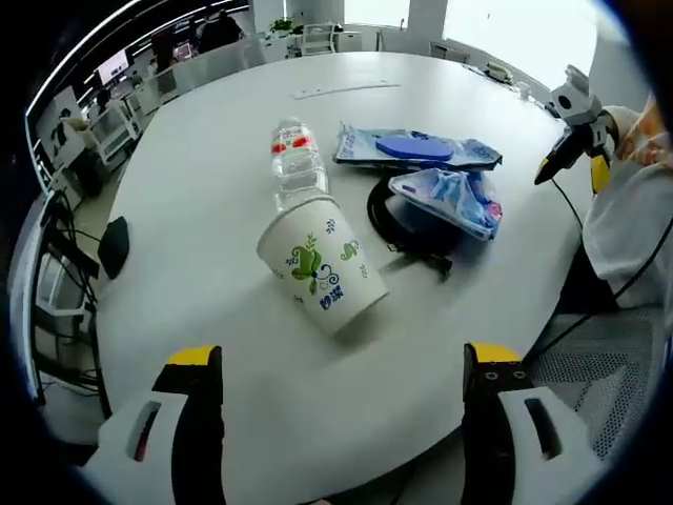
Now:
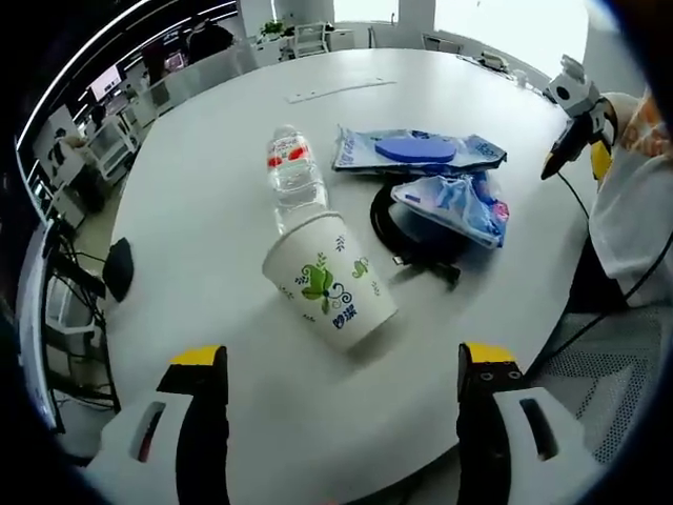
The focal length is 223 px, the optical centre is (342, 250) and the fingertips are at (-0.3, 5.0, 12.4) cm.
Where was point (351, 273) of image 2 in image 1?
[339, 255]
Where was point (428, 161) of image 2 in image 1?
[426, 158]
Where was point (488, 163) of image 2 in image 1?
[484, 164]
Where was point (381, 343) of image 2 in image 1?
[370, 329]
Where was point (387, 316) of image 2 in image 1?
[374, 298]
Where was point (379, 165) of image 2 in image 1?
[378, 159]
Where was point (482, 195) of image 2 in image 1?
[476, 193]
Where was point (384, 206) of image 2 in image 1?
[381, 198]
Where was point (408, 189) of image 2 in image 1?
[405, 181]
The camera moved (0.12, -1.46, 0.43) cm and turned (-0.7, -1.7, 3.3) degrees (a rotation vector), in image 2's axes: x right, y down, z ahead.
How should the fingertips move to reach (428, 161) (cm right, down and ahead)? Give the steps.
Same point in image 1: (426, 158)
Lens distortion: too large to triangulate
Depth by eye ≈ 22.7 cm
Right of the camera ≈ 9.8 cm
Down from the camera ≈ -10.1 cm
From the fingertips = (right, down, depth) − fingertips = (9.8, -10.1, 22.7) − (-0.3, 5.0, 12.4) = (10.1, -15.1, 10.3) cm
Between the fingers? no
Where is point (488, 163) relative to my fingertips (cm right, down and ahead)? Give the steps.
Same point in image 1: (484, 164)
Lens distortion: too large to triangulate
Depth by eye ≈ 20.1 cm
Right of the camera ≈ 16.7 cm
Down from the camera ≈ -9.9 cm
From the fingertips = (right, down, depth) − fingertips = (16.7, -9.9, 20.1) − (-0.3, 5.0, 12.4) = (17.0, -14.9, 7.7) cm
Between the fingers? no
